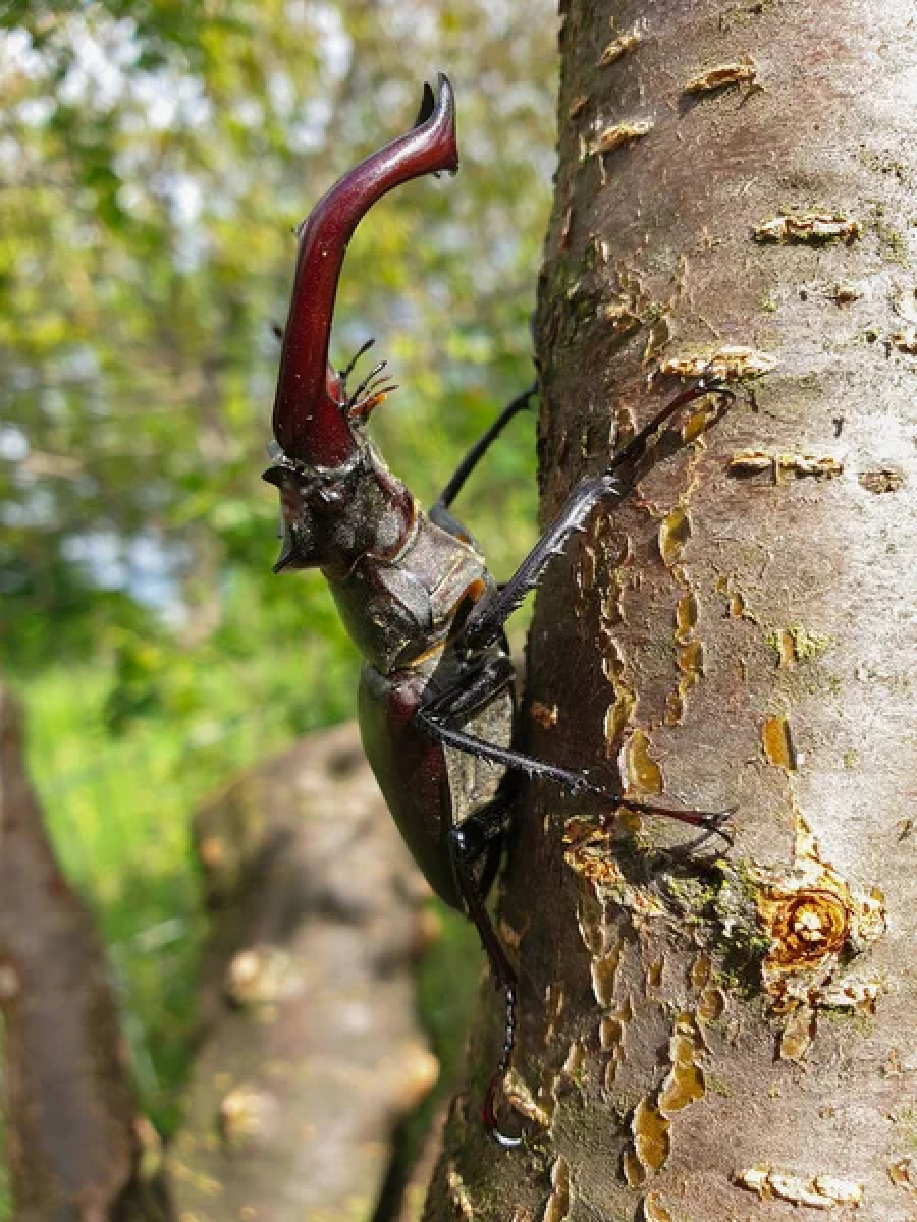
measured depth of the stag beetle: 132 mm
depth gap the surface at (447, 687) vs the surface at (685, 1035): 34 mm
measured depth of the surface at (622, 532): 102 mm
the surface at (445, 642) depth from viewpoint: 133 mm
Euclidean distance the surface at (685, 1035) to the stag beetle @ (418, 573): 50 mm
the surface at (445, 642)–the surface at (447, 687) distance: 5 mm
